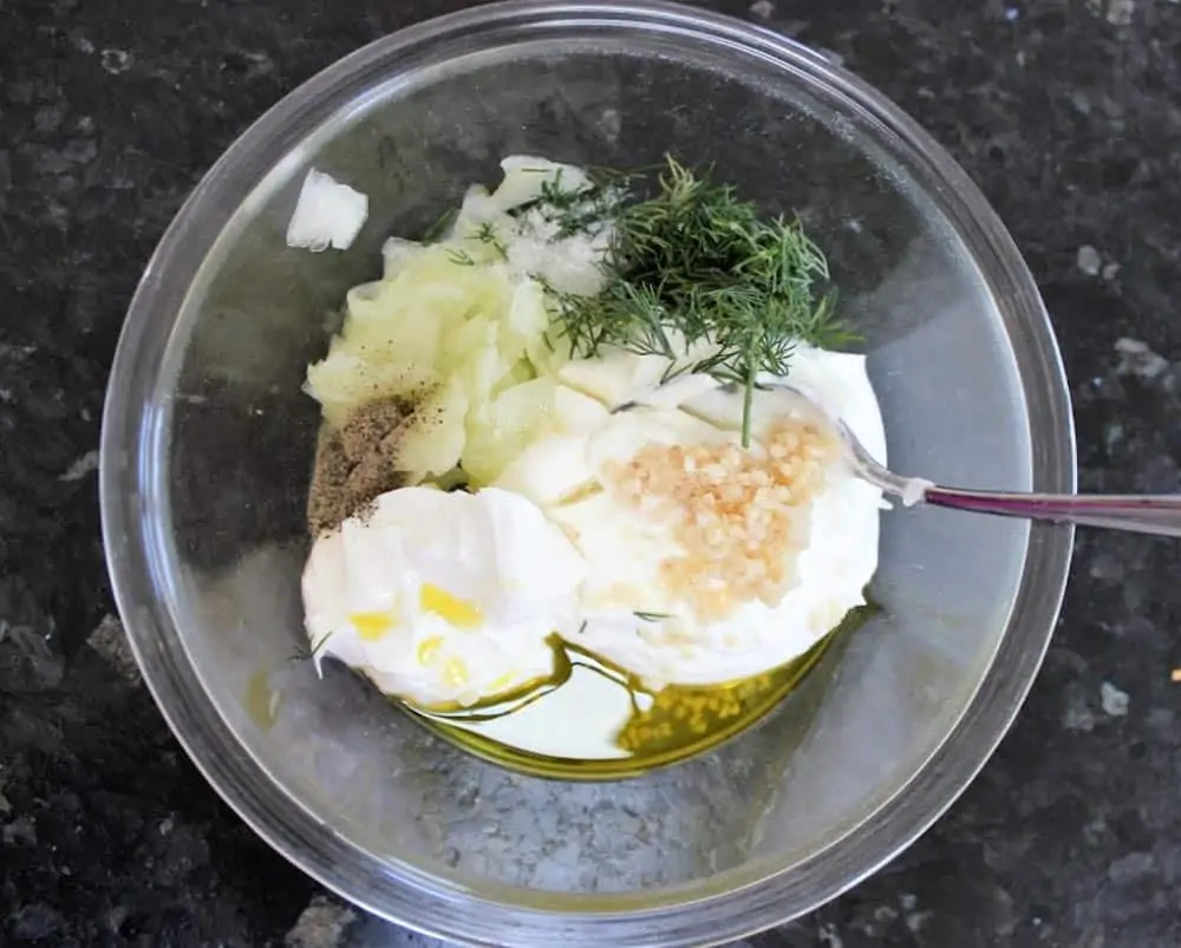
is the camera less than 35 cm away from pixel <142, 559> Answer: no
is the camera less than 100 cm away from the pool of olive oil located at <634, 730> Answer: yes
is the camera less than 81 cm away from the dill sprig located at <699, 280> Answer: yes
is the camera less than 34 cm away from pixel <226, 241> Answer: no
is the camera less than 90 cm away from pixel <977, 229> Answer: yes
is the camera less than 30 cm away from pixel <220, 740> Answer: no
